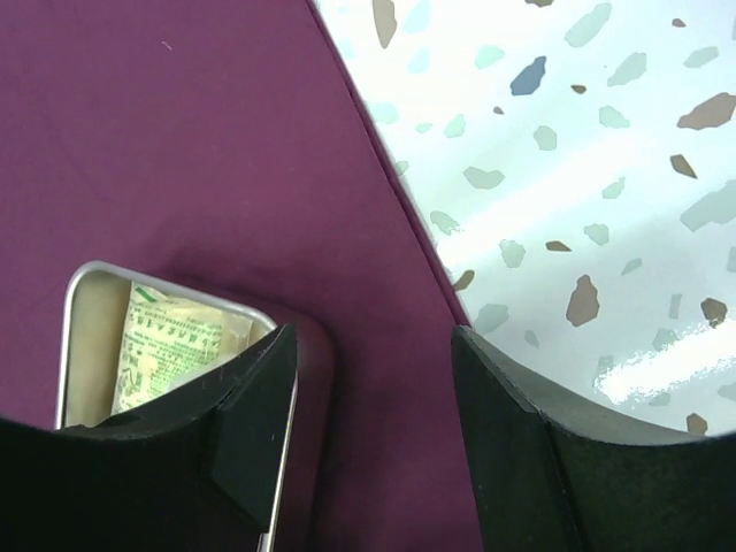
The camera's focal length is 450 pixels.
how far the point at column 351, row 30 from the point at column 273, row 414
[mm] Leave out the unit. 199
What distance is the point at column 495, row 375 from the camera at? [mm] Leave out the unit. 100
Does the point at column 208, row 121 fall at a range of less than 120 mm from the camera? No
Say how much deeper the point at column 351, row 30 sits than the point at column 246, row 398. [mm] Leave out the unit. 137
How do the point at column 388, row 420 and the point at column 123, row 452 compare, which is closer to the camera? point at column 123, row 452
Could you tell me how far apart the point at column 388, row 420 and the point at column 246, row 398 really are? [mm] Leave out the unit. 150
